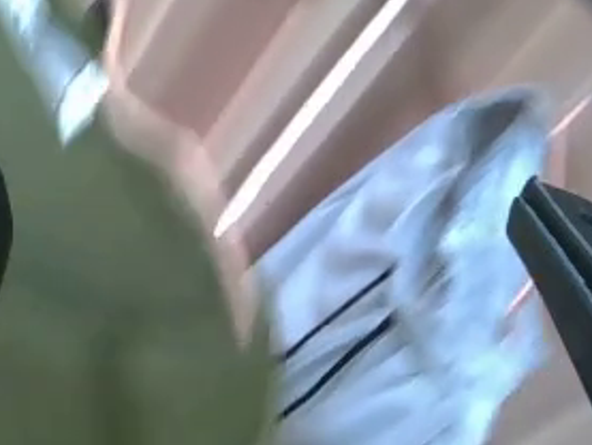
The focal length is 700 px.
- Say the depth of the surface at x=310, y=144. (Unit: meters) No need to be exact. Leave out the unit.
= 0.78
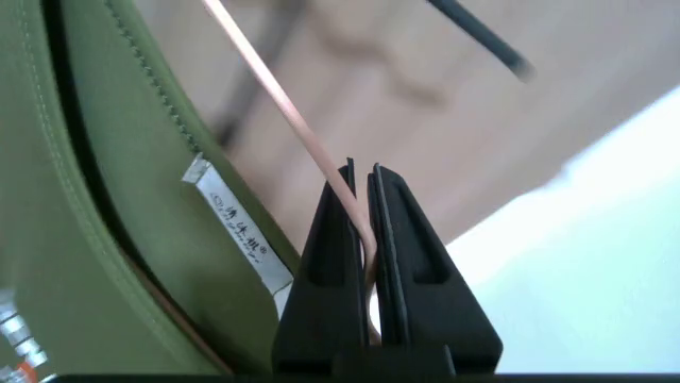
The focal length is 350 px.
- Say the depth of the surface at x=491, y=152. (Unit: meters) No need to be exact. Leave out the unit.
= 0.82
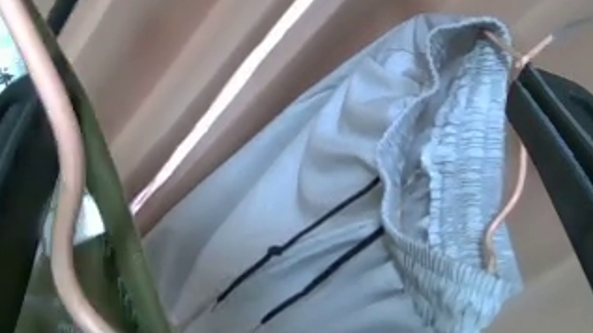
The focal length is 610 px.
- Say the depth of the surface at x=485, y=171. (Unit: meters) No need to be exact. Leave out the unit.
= 0.44
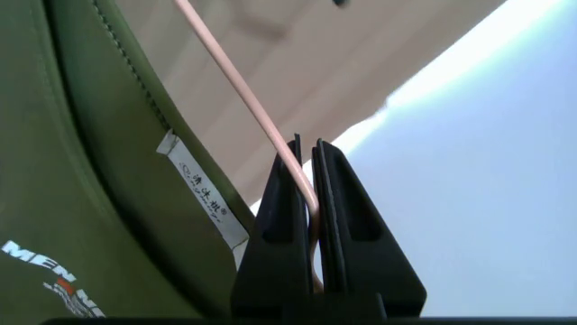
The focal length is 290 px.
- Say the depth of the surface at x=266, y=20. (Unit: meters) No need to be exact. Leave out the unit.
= 0.69
